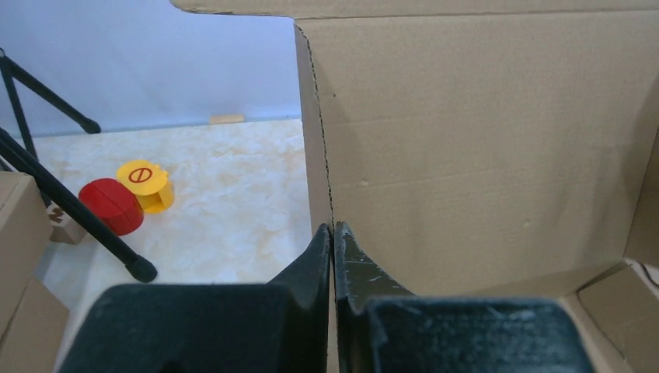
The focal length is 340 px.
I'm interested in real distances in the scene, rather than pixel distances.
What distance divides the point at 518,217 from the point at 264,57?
15.13 inches

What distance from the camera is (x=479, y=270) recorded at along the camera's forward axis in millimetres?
246

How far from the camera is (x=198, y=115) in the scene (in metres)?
0.509

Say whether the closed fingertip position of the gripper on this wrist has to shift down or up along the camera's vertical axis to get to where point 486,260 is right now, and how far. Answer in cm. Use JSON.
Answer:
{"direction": "down", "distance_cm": 3.5}

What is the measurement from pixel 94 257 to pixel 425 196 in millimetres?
323

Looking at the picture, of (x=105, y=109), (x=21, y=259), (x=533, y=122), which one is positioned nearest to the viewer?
(x=533, y=122)

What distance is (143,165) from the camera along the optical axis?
0.377 meters

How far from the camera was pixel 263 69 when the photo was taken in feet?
1.577

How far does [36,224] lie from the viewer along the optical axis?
9.68 inches

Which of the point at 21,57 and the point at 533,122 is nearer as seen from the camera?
the point at 533,122

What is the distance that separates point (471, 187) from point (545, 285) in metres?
0.141

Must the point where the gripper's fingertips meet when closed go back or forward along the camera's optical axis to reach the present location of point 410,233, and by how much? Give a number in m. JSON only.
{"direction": "forward", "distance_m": 0.066}

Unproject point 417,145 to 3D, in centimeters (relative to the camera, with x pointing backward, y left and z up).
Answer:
(-19.2, -4.7, 2.3)

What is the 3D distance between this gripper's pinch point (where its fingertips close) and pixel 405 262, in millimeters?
94

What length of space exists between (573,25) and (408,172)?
120 mm

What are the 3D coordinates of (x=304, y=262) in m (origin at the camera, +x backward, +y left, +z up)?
(-0.101, 0.009, -0.023)

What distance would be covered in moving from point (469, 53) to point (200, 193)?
328 millimetres

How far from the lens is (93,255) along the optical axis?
0.329 m

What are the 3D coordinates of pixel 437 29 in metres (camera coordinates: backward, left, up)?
(-0.169, -0.052, 0.080)

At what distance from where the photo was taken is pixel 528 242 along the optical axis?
0.811 feet

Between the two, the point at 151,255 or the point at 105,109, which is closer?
the point at 151,255

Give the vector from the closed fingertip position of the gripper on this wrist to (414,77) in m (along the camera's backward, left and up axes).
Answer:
(-0.027, -0.042, 0.077)

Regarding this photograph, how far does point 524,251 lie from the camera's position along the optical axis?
251mm

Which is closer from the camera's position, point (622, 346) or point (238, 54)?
point (622, 346)

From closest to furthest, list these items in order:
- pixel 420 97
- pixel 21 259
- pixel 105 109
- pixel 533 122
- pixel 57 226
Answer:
pixel 420 97, pixel 533 122, pixel 21 259, pixel 57 226, pixel 105 109

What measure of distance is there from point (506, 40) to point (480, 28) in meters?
0.017

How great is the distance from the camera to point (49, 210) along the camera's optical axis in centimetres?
32.8
